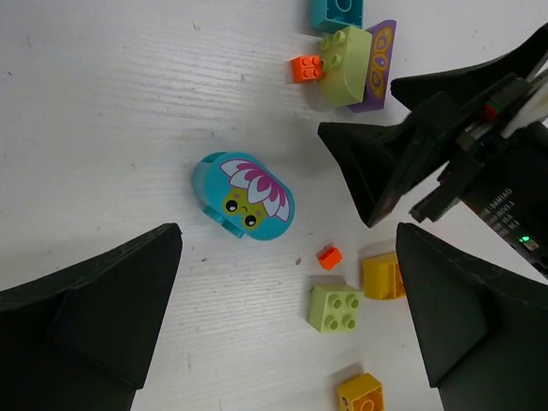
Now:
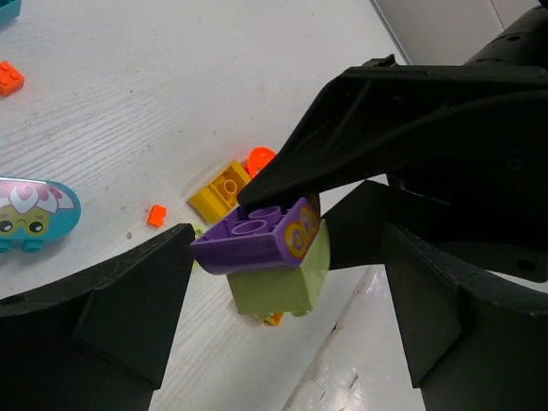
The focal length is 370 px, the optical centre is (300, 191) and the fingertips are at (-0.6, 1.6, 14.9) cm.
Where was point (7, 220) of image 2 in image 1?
[235, 201]
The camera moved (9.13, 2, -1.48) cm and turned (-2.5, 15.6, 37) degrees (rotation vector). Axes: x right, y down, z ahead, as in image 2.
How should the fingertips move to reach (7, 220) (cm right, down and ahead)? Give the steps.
In image 1: (235, 201)
Lens distortion: small
Corrected for the turn = (235, 201) rotated by (2.5, -15.6, -37) degrees = (147, 259)
Disparity in x = 147 - 7 = 140 px
Pixels from centre = 147 - 300 = -153 px
Depth = (focal length * move right - pixels from centre * move ahead) / disparity = (370 * 9.13 - (-153) * (-1.48)) / 140 = (3378.1 - 226.44) / 140 = 3151.66 / 140 = 22.5 cm
Right of the camera: about -18.1 cm
Down from the camera: about 1.8 cm
Offset = (right, down, depth) - fingertips = (-18.1, 1.8, 22.5) - (-0.6, 1.6, 14.9) = (-17.5, 0.2, 7.6) cm
Between the fingers? no
